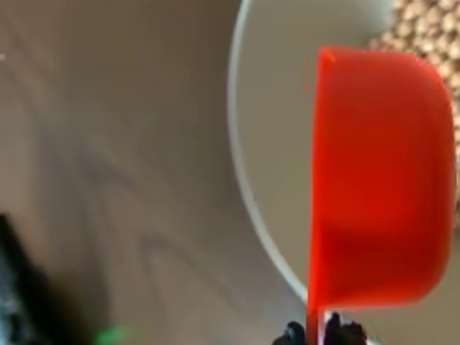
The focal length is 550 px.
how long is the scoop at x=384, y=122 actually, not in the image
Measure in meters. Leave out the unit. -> 0.047
